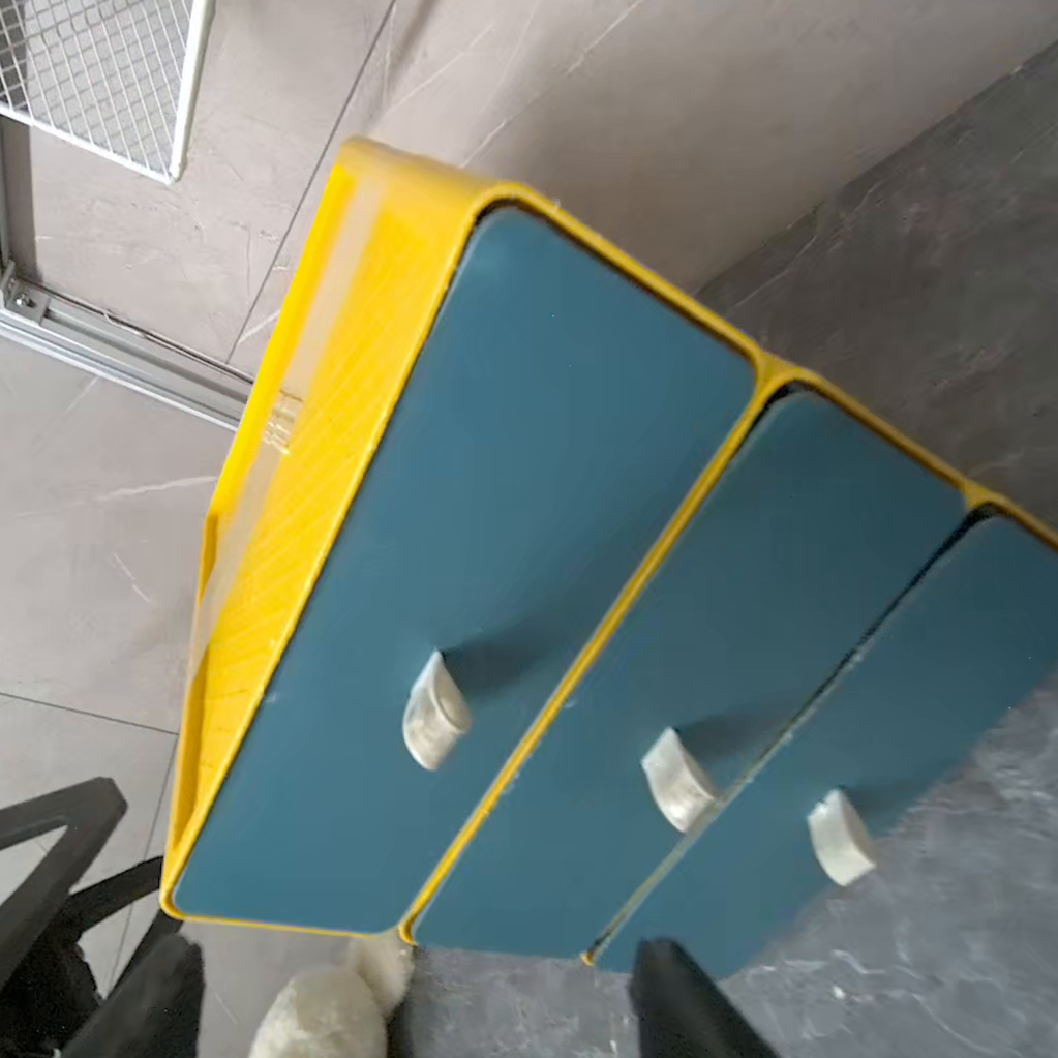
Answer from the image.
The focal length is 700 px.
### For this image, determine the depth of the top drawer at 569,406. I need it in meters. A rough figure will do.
0.13

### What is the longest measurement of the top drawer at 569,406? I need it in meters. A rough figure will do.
0.17

